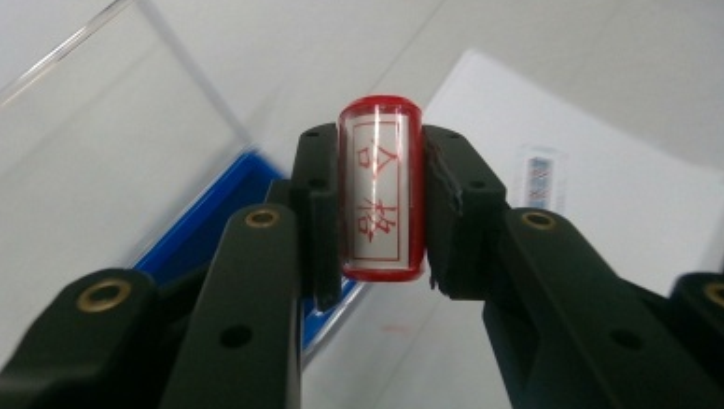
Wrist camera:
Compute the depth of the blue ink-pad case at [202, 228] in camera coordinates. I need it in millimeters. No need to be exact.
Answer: 187
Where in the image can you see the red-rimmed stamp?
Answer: [381, 197]
